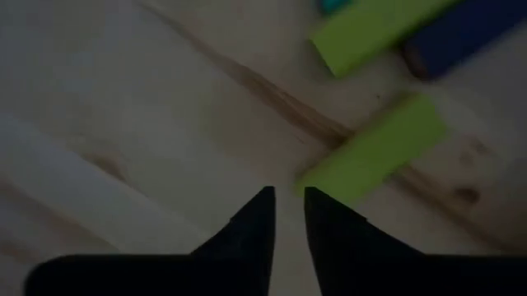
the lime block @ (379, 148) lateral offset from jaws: right by 0.046 meters
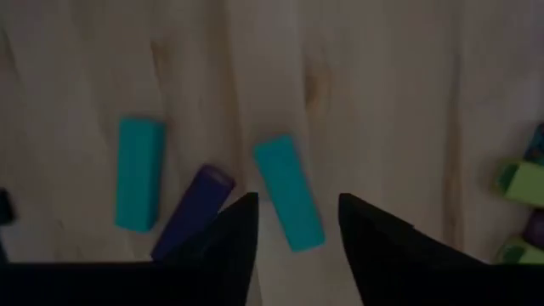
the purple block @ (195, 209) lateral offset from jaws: left by 0.062 meters
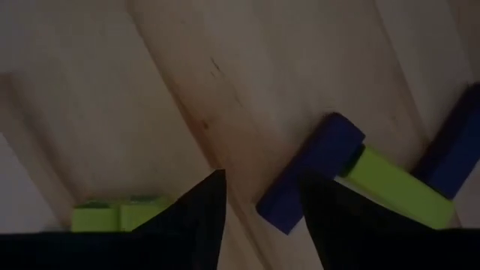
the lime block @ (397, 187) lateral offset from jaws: right by 0.085 meters
